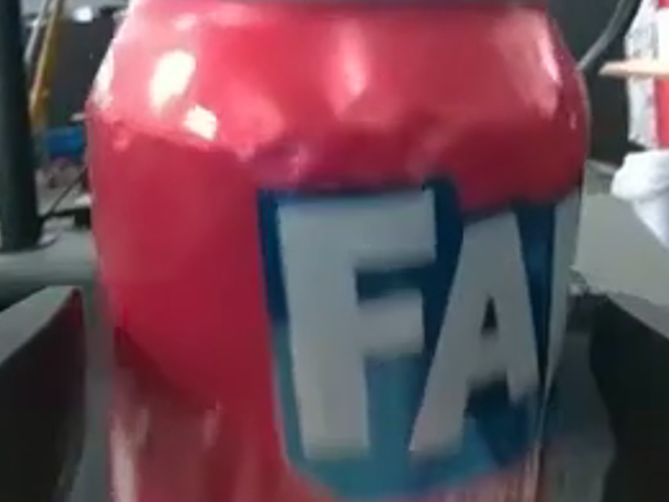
The distance between the camera and the can at (x=333, y=351) comes out to 84 mm.
The point at (x=454, y=9) has a depth from the camera of 82 mm.
The photo places the point at (x=387, y=81) at a depth of 79 mm.
The distance from the camera to the point at (x=472, y=379) is 88 mm.
The z-distance from the camera to the point at (x=523, y=289) is 89 mm.
The point at (x=454, y=9) and the point at (x=387, y=81) sit about 11 mm from each other.
In this image, the depth of the point at (x=258, y=299) is roughly 83 mm.
